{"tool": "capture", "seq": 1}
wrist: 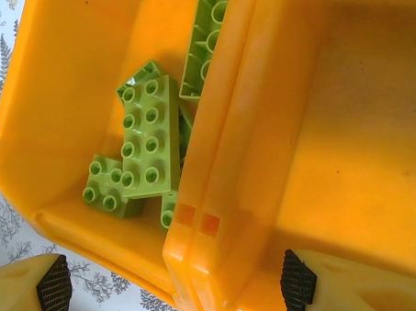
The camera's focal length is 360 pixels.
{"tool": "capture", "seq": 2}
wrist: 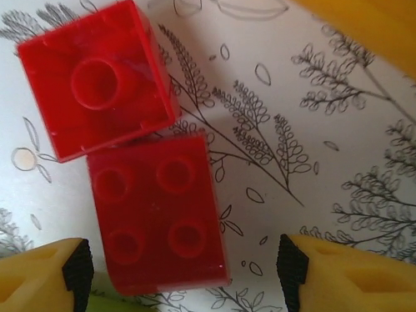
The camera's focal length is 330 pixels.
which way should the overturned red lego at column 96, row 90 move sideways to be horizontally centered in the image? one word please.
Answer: right
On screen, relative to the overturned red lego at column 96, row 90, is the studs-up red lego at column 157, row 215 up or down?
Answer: down
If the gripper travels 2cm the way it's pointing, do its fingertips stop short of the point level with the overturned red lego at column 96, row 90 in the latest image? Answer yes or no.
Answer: No.
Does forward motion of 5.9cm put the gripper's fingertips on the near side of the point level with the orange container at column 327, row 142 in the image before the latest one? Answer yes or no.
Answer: Yes.
